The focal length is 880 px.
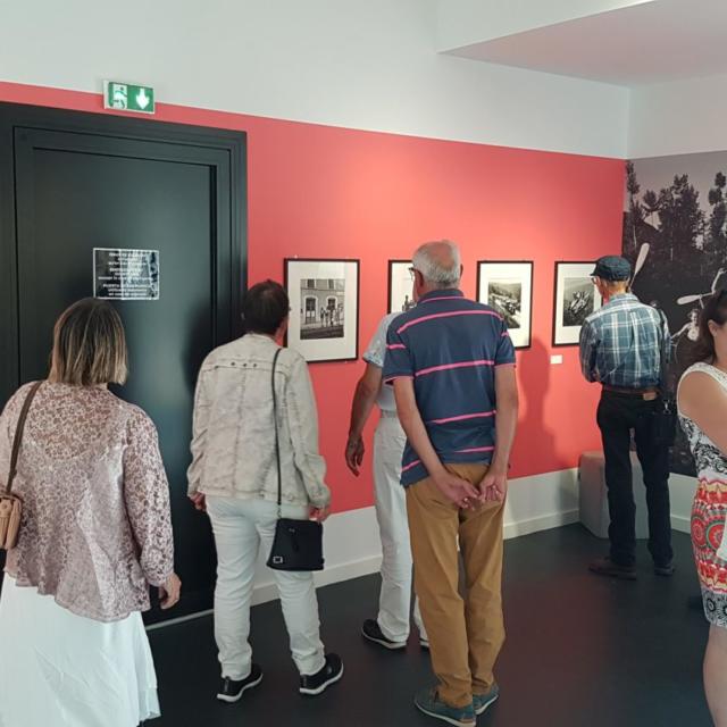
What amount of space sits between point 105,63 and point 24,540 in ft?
7.24

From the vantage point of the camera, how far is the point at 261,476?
3465mm

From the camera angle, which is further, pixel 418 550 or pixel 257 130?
pixel 257 130

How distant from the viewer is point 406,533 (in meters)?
4.04

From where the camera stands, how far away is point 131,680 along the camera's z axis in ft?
9.20

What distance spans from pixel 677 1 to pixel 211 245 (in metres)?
2.49

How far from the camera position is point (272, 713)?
3.55m

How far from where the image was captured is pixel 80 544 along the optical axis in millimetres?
2582

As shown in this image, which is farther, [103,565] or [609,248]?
[609,248]

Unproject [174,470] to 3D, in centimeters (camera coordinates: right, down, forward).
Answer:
(-93, 53, 433)

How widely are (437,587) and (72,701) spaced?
1.39 m

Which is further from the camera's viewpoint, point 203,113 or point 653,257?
point 653,257

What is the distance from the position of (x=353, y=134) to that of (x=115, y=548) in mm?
2909

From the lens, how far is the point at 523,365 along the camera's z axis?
5949 millimetres

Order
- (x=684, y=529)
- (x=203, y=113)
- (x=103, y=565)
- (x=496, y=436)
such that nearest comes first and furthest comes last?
(x=103, y=565) < (x=496, y=436) < (x=203, y=113) < (x=684, y=529)

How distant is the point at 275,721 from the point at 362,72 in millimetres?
3295

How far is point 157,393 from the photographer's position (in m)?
4.23

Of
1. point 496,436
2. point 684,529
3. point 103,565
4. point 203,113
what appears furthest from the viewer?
point 684,529

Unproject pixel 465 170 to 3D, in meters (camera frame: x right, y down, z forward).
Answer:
(0.63, -1.19, 5.41)

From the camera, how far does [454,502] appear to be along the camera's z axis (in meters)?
3.34

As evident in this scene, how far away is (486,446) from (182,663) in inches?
69.6

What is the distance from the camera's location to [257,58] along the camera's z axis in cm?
434

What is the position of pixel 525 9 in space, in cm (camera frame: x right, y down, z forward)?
(87, -190, 470)
